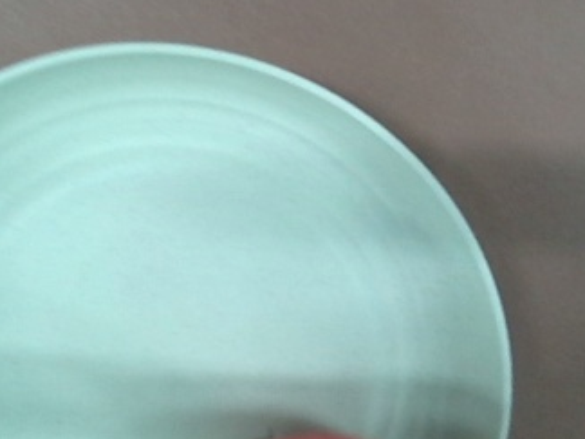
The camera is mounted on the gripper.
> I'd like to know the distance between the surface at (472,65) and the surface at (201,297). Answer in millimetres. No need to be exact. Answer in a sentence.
Measured in 3D, the distance from the surface at (472,65) to the surface at (201,297) is 117 millimeters.
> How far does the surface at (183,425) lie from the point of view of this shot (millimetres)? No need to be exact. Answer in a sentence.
The depth of the surface at (183,425) is 245 millimeters.
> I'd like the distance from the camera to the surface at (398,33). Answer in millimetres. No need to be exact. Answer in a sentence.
As far as I can tell, the surface at (398,33) is 227 millimeters from the camera.
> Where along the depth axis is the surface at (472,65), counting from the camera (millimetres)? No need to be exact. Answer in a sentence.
The distance from the camera to the surface at (472,65) is 230 millimeters.
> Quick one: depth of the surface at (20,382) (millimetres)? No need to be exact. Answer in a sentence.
Seen from the camera, the surface at (20,382) lies at a depth of 239 millimeters.
